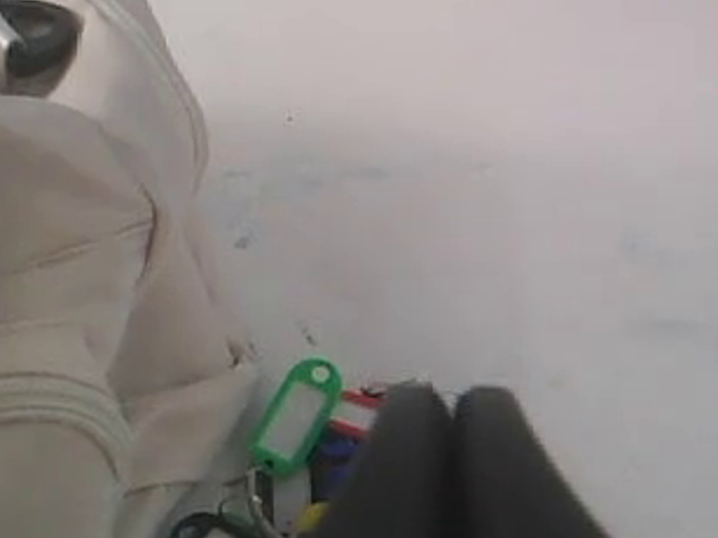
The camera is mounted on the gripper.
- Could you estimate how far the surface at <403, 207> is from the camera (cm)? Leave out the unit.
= 55.3
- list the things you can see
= beige fabric bag, green key tag, metal ring, small colorful items, gripper fingers, white surface
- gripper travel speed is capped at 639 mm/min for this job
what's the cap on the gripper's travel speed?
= it's capped at 639 mm/min.
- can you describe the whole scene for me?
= a beige bag with stitched seams fills the left side of a whitish, marked-up surface. next to it near the bottom is a green key tag with a pale label, along with a metal ring and some red, blue and yellow bits. two blurry dark gripper fingers poke in from the bottom, and the right side is mostly empty.
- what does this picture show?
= a beige fabric bag and a small pile of colorful bits, including a green key tag, on a scuffed white surface with dark gripper fingers in front.
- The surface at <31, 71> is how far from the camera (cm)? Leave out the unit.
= 35.6
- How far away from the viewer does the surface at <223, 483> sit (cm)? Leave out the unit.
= 43.7
